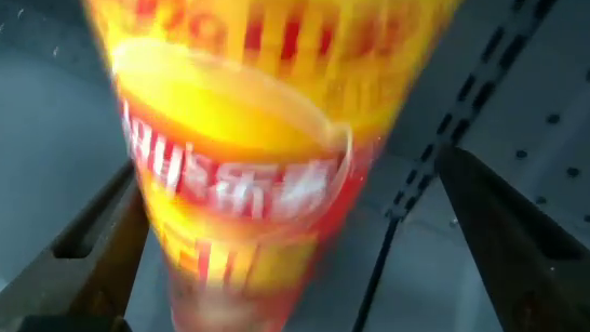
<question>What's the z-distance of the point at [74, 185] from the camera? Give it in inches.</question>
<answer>10.6 in</answer>
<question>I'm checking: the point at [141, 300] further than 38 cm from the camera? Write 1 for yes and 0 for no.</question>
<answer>0</answer>
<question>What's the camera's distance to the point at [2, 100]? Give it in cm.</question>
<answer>32.3 cm</answer>
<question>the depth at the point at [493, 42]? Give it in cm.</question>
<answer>15.7 cm</answer>
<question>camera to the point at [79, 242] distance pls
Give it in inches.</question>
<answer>3.1 in</answer>
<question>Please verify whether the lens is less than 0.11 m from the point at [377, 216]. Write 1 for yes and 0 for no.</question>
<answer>0</answer>
